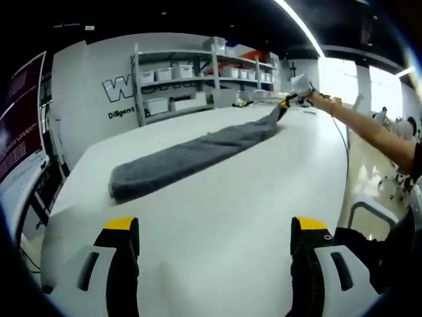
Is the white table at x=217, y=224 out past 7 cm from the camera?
Yes
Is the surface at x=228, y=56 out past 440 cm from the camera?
No
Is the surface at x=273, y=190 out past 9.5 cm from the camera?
Yes
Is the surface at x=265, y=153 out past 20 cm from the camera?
Yes
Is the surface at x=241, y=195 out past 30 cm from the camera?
No
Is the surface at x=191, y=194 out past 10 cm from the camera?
Yes
